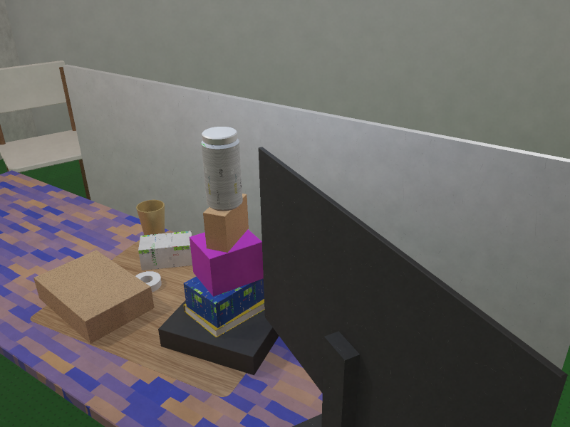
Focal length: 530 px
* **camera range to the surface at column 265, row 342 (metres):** 1.11
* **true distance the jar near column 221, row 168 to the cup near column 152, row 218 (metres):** 0.56
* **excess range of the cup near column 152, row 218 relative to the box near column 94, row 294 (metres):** 0.27
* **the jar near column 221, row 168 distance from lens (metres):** 1.00
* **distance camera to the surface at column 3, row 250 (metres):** 1.52
